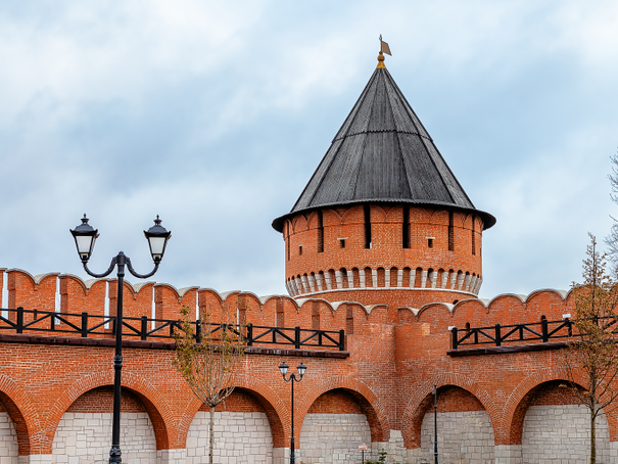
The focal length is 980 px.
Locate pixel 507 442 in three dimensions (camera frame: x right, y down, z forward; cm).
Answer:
(509, 540, 2486)

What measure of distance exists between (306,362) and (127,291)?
17.8 ft

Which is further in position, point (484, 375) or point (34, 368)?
point (484, 375)

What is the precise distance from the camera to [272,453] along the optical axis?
25.5 metres

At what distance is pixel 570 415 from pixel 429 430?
182 inches

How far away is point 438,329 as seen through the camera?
90.5 ft

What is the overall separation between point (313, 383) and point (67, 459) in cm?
686

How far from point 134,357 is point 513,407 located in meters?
9.58

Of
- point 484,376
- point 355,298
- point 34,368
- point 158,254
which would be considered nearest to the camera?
point 158,254

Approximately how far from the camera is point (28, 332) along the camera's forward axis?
70.8 feet

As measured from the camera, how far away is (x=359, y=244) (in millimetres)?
30449

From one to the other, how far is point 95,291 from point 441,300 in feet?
39.3

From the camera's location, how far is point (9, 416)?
70.3 feet

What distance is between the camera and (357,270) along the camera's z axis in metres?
30.2

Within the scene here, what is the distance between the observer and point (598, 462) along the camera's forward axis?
22943 millimetres

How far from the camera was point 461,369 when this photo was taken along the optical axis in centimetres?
2632

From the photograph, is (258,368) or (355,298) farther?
(355,298)

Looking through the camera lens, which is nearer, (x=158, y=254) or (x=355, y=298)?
(x=158, y=254)

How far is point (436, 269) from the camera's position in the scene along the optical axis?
1201 inches

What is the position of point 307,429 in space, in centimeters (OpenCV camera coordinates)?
(-3, 531, 2633)

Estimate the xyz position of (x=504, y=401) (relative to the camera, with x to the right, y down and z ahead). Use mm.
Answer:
(5048, 4379, 25061)

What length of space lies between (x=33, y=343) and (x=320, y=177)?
13632 mm

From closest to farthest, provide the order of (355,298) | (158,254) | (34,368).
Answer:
1. (158,254)
2. (34,368)
3. (355,298)
